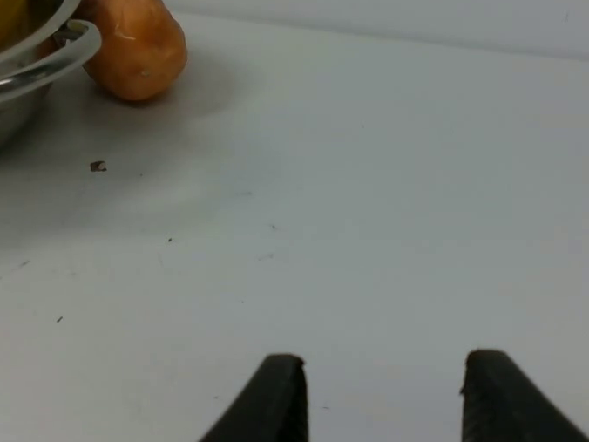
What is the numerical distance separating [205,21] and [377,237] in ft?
0.857

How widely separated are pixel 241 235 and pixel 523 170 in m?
0.168

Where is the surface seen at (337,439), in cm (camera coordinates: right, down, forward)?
(1.6, 8.1, 29.6)

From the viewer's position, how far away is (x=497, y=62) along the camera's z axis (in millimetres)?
543

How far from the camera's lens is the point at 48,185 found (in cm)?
41.4

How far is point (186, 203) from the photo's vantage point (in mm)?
405

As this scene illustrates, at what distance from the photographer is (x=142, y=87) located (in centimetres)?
45.5

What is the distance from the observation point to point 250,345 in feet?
1.088

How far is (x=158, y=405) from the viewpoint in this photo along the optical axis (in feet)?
1.008

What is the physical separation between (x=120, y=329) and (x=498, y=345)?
160 mm

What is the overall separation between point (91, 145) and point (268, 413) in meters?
0.371

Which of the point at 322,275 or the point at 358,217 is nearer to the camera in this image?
the point at 322,275

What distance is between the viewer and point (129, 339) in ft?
1.092

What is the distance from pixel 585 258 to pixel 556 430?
1.030 ft

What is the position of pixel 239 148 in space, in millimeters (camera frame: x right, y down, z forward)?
(-31, -41, 446)

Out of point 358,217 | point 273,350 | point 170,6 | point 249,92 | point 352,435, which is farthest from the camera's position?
point 170,6

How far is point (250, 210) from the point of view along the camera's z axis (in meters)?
0.403

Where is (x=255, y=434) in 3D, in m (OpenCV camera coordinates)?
(-0.004, 0.024, 0.091)

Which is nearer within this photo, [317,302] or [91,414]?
[91,414]

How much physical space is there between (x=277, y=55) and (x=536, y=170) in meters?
0.197

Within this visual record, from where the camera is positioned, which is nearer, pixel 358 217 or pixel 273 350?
pixel 273 350

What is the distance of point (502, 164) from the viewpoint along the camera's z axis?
17.49 inches

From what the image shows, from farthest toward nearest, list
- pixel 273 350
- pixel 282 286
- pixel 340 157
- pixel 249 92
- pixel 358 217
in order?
1. pixel 249 92
2. pixel 340 157
3. pixel 358 217
4. pixel 282 286
5. pixel 273 350
